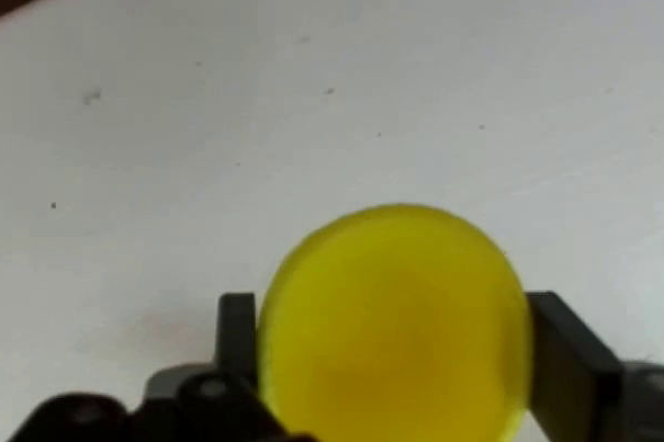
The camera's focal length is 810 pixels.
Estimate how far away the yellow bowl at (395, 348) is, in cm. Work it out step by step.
Physical size ≈ 5.7 cm
Edge pixels: (291, 253), (512, 438)
Size in the image = √((512 - 291)² + (438 - 253)²) = 288 px
Depth = focal length × physical size / size in the image = 810 × 5.7 / 288 = 16.0 cm
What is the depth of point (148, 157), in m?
0.248
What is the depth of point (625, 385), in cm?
12.5
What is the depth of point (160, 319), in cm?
26.4
